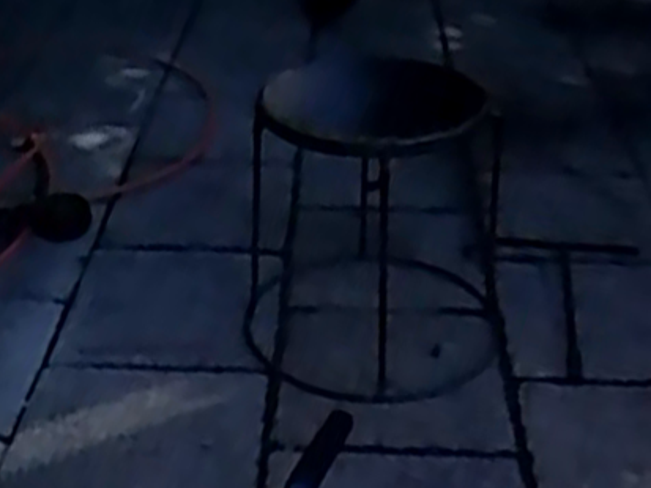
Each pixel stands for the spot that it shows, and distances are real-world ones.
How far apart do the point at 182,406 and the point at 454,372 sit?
0.948ft

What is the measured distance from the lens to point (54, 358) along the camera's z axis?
46.08 inches

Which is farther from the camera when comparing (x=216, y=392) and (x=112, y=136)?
(x=112, y=136)

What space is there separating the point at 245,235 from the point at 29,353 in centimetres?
32.3

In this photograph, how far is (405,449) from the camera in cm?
106.2

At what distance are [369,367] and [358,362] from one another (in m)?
0.014

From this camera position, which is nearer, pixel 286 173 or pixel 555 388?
pixel 555 388

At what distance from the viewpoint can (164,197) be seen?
4.732 feet

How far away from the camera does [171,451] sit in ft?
3.394

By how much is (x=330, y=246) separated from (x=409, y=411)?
0.977ft

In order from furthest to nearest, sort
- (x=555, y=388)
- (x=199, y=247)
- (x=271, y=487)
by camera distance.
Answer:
1. (x=199, y=247)
2. (x=555, y=388)
3. (x=271, y=487)

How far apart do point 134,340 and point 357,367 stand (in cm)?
24.9

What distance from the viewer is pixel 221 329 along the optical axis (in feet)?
3.970

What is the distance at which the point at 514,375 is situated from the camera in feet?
3.813

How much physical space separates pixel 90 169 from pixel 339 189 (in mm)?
351

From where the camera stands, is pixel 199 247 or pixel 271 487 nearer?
pixel 271 487

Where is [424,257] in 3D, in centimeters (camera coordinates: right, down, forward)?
(12.2, 1.6, 134.7)

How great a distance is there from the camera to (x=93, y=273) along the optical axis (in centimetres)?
131.1

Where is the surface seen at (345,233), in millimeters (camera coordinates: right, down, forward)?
(25, -13, 1337)

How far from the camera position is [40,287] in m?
1.290

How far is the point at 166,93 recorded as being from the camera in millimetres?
1624

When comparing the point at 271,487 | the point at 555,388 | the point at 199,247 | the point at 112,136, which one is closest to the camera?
the point at 271,487

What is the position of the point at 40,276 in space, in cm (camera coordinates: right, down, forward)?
(-34.3, 3.9, 131.2)
